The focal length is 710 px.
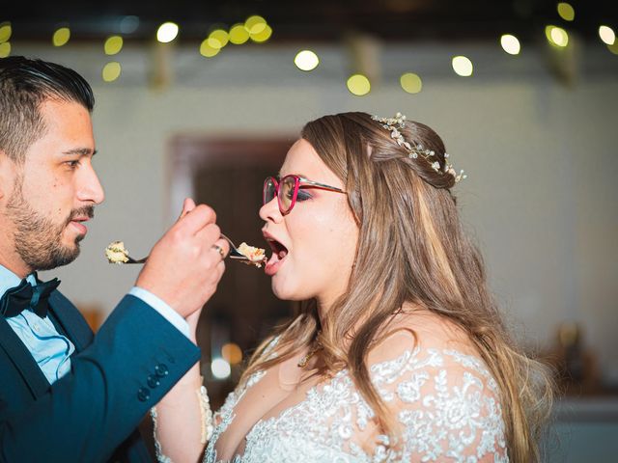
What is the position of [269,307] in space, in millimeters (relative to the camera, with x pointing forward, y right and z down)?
(6676, -370, 717)

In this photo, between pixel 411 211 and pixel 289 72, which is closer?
pixel 411 211

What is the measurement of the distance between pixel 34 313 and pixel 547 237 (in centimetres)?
478

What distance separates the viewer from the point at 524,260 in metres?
5.89

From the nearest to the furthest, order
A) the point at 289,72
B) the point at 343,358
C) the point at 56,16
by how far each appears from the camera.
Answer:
the point at 343,358
the point at 56,16
the point at 289,72

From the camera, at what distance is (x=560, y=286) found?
586cm

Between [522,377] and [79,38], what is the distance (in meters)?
4.53

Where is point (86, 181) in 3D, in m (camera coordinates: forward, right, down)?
(1.98, -0.62, -0.14)

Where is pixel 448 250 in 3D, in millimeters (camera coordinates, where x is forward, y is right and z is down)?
(2145, 424, 57)

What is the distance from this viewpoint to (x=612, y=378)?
569cm

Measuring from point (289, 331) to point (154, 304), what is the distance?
1043 millimetres

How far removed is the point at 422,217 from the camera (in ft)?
6.92

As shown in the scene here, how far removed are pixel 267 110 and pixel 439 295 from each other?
4.17m

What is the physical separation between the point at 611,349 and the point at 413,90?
8.76ft

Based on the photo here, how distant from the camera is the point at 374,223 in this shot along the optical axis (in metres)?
2.08

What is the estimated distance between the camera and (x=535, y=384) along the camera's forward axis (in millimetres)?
2236

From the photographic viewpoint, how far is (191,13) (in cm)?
502

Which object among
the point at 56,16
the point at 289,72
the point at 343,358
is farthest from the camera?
the point at 289,72

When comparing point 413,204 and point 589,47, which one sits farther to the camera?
point 589,47

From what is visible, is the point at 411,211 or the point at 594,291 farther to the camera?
the point at 594,291

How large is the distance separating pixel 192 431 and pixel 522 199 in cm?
436

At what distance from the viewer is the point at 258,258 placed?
7.20 ft

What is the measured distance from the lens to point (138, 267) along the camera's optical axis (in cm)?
588
